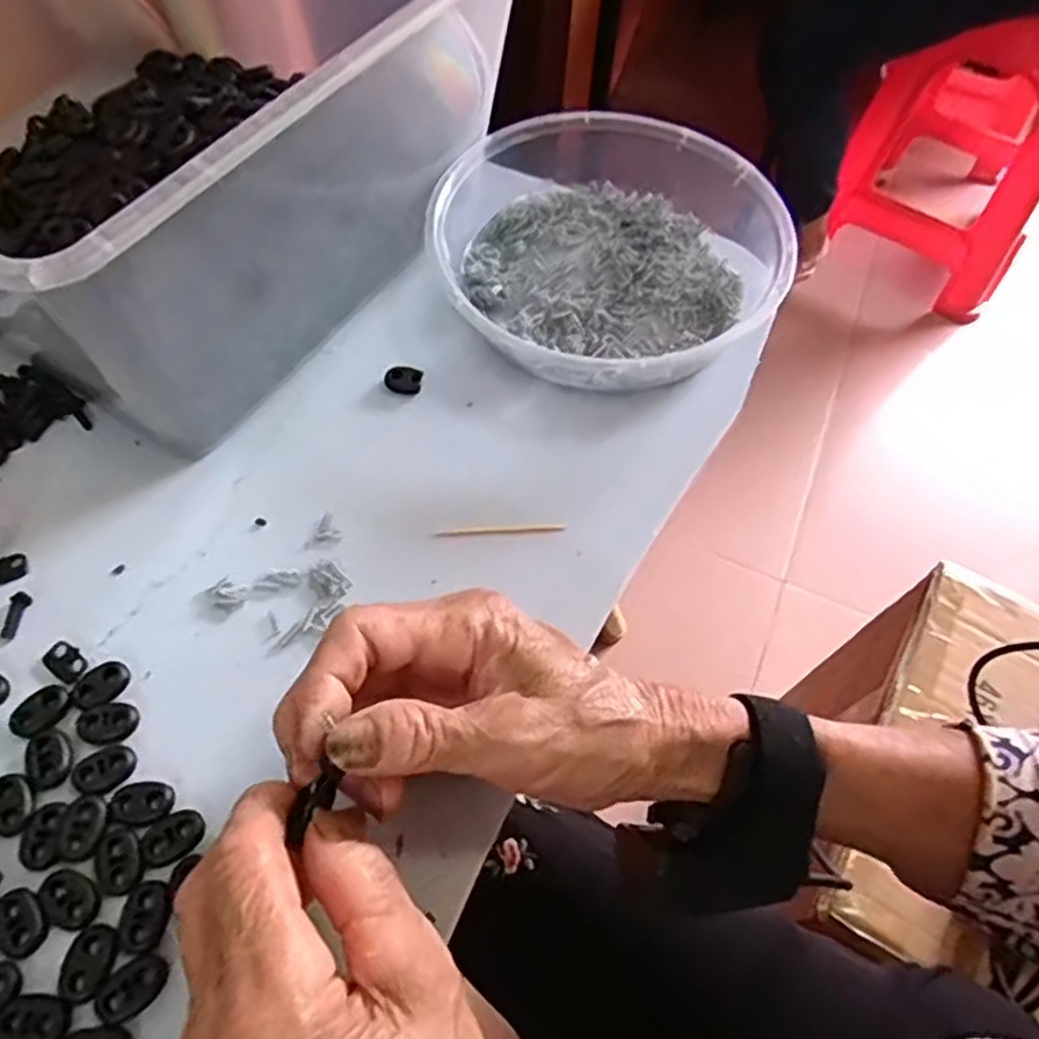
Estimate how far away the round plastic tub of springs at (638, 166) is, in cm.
40.8
